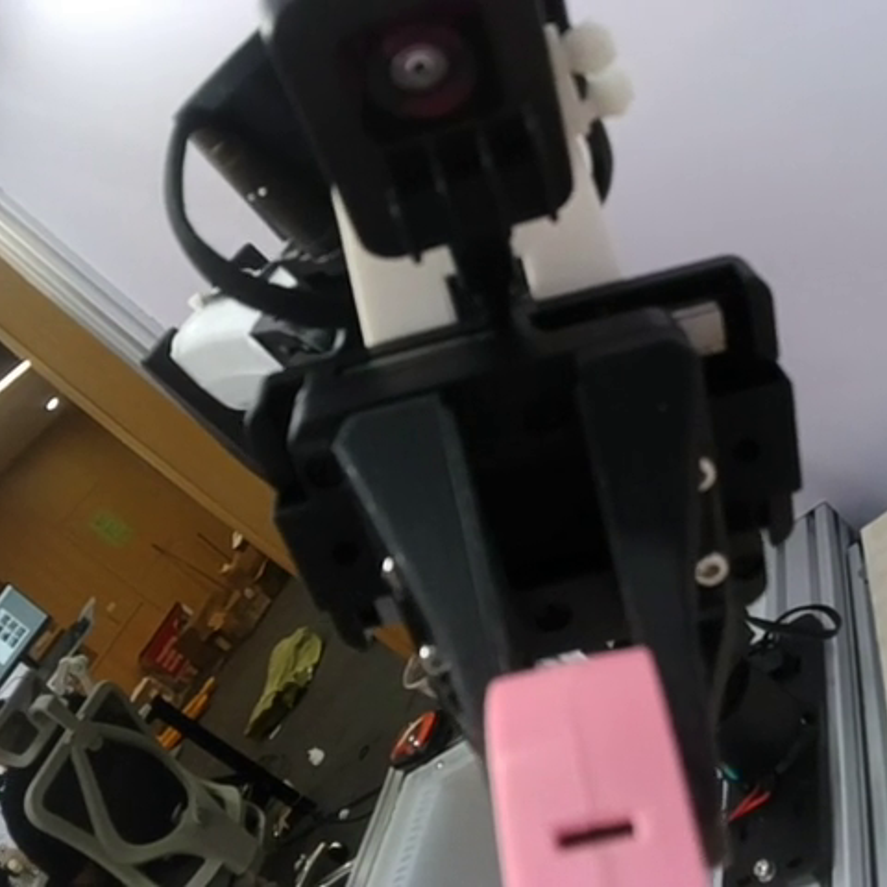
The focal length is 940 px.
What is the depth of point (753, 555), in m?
0.19
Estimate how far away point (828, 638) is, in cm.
58.7
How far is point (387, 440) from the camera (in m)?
0.15
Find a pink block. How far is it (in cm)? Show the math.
Position in the image: (601, 777)
Endpoints: (490, 791), (682, 766)
Size in pixels = √((682 - 490)² + (791 - 766)²) = 194 px
Real size ≈ 1.7 cm
Depth = focal length · real size / size in pixels = 940 · 1.7 / 194 = 8.2 cm
